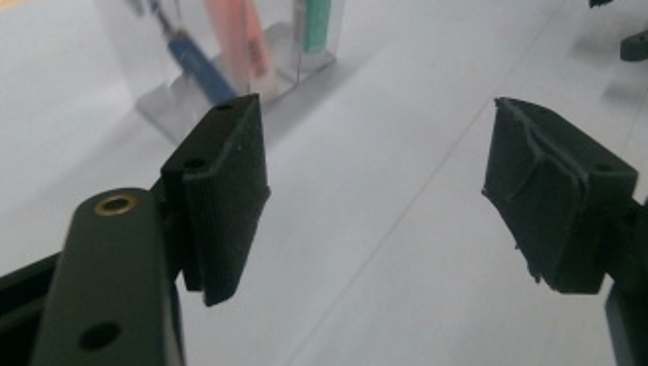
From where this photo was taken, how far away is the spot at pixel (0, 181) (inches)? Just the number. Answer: 8.9
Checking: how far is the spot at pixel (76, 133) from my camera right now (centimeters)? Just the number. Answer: 24.7
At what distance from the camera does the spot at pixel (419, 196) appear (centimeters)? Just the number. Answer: 24.2
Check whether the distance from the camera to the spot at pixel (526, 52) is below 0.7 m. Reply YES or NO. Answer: YES.
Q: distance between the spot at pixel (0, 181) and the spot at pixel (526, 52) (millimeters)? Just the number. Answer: 355
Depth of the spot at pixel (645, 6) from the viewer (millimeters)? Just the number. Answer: 390
